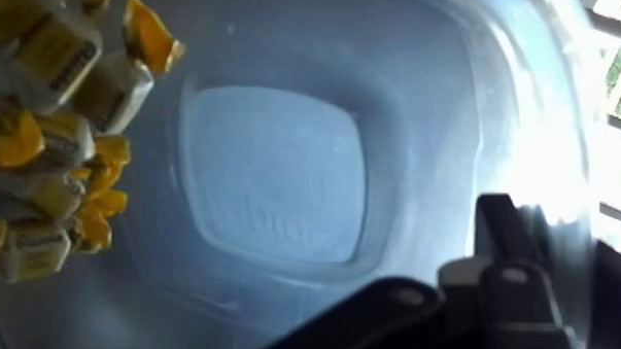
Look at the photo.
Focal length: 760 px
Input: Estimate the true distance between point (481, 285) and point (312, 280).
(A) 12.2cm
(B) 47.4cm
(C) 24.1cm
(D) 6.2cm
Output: A
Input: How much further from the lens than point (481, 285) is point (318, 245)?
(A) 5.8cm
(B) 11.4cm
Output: B
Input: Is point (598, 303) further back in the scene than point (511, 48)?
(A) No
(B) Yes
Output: A
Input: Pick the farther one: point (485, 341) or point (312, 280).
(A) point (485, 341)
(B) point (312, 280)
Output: B
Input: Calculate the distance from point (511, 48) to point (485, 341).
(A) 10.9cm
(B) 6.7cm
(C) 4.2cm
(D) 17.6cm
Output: B
